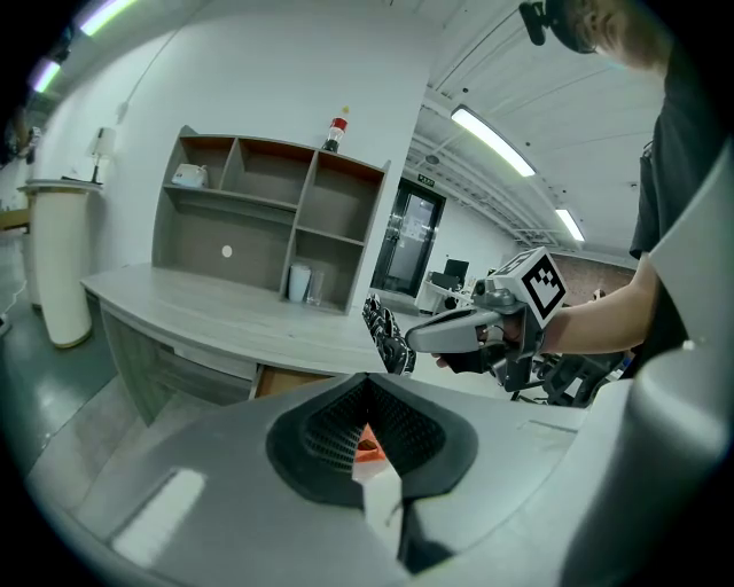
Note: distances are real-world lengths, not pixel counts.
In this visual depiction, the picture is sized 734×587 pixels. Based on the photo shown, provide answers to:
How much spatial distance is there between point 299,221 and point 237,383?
0.745 m

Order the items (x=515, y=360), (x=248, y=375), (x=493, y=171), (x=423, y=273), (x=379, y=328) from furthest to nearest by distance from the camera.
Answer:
(x=423, y=273), (x=493, y=171), (x=379, y=328), (x=248, y=375), (x=515, y=360)

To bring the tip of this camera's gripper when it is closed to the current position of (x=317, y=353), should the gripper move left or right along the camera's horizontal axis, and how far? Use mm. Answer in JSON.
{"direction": "left", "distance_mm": 124}

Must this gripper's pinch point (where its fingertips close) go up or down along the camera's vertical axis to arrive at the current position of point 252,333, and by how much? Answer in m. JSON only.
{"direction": "down", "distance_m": 0.052}

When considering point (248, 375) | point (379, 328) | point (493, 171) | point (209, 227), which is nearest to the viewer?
point (248, 375)

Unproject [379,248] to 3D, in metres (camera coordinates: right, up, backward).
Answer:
(0.055, 0.188, -0.765)

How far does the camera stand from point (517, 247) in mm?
3993

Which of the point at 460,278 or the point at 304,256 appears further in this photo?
the point at 460,278

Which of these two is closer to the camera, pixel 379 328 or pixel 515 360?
pixel 515 360

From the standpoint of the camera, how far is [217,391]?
538mm

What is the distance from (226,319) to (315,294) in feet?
1.129

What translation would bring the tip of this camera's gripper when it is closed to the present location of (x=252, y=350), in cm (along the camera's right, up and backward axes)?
(-24.7, -7.4, -20.6)

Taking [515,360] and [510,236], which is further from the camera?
[510,236]

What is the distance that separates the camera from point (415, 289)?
384.2cm

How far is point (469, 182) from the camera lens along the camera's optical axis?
277.5 cm

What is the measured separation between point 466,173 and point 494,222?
2.092 meters

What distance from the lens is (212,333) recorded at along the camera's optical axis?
30.8 cm

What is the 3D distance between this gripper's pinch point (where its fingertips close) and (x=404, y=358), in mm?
1244

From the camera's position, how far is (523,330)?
0.134 m

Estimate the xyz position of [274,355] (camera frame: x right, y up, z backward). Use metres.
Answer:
(-0.193, -0.139, -0.325)

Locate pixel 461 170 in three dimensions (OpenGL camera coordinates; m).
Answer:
(1.588, 2.011, -2.354)

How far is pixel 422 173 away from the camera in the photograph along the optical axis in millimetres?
2806

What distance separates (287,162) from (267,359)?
72.6 cm

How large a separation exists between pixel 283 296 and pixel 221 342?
1.116 feet

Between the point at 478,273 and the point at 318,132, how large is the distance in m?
4.547

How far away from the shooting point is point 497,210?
10.518 ft

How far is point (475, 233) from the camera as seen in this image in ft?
12.091
